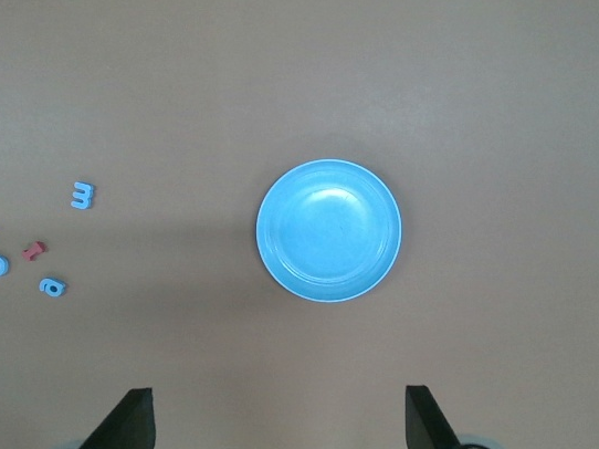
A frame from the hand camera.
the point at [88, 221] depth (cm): 62.2
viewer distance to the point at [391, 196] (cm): 57.3
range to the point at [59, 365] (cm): 65.7
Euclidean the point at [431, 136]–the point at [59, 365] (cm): 65.2
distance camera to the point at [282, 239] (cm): 60.4
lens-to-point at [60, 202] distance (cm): 62.1
